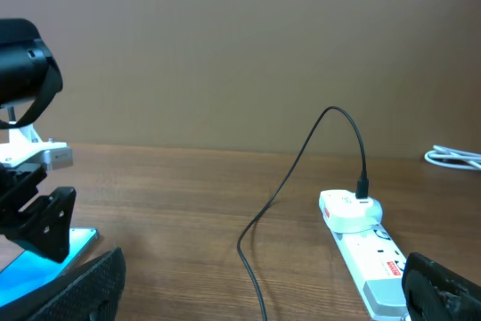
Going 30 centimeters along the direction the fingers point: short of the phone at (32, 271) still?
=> no
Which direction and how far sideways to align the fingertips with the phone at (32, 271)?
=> left: 26.0 centimeters
